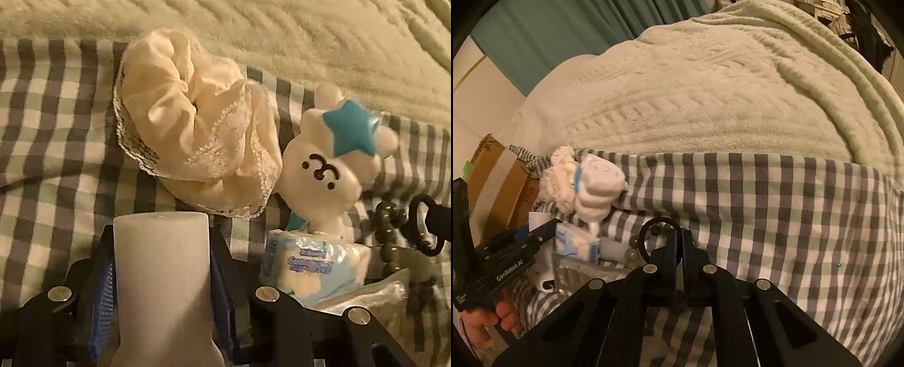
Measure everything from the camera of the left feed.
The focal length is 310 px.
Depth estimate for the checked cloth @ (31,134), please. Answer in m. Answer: around 0.131 m
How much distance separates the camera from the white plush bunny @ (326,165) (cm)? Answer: around 13.7 cm
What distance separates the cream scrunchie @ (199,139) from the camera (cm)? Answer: around 11.9 cm
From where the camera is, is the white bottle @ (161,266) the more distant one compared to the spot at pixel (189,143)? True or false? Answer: false
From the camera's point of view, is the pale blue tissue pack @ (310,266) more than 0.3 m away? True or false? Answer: false
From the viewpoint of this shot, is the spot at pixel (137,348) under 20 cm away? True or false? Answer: true
